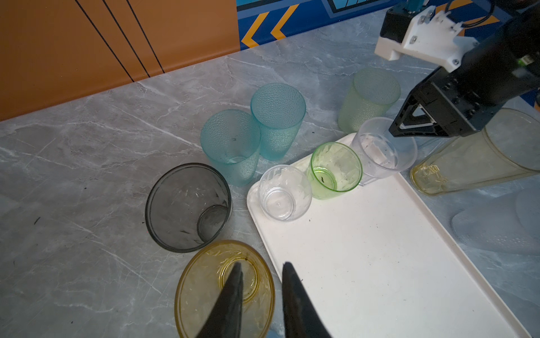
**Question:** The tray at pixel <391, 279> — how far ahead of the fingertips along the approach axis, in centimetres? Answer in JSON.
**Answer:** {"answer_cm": 12.0}

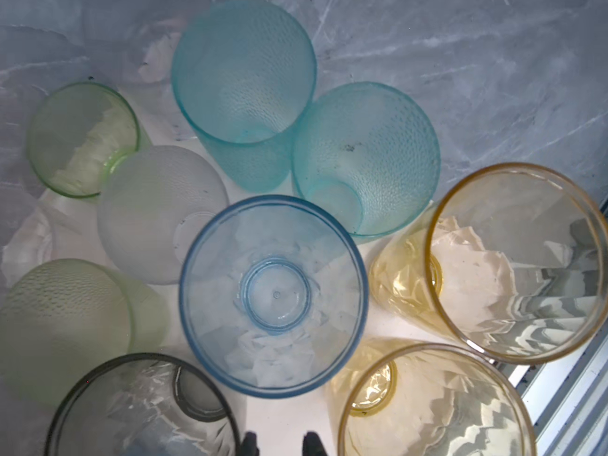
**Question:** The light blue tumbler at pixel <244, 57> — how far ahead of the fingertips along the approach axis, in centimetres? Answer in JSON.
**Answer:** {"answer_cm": 14.5}

